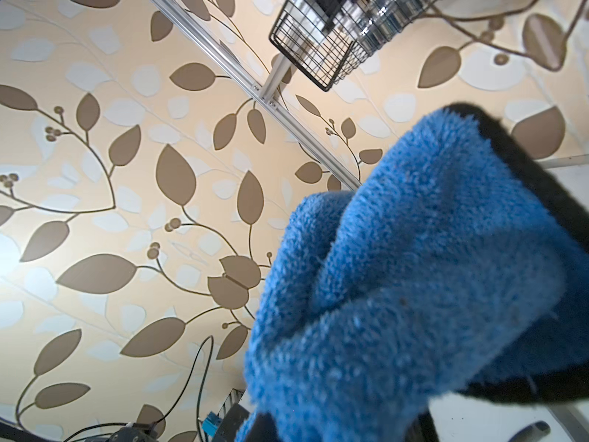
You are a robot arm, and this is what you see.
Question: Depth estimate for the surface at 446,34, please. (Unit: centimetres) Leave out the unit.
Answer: 33

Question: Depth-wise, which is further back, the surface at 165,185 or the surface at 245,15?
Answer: surface at 165,185

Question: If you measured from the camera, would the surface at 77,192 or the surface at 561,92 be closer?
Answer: surface at 561,92

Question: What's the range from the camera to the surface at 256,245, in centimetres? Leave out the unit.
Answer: 79

